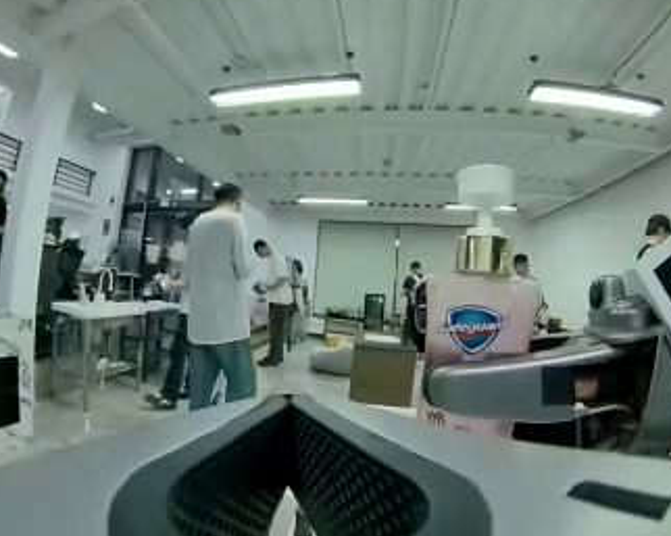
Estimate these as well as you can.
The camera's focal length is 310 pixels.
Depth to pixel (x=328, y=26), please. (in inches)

71.4 inches.

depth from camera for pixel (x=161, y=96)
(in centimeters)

251.1 centimeters.

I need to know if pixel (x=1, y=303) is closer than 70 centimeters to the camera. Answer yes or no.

No.

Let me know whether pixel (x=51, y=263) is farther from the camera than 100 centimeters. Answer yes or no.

Yes.

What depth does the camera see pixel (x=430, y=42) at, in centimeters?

195.1 centimeters.

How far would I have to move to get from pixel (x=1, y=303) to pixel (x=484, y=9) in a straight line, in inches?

149.1 inches.

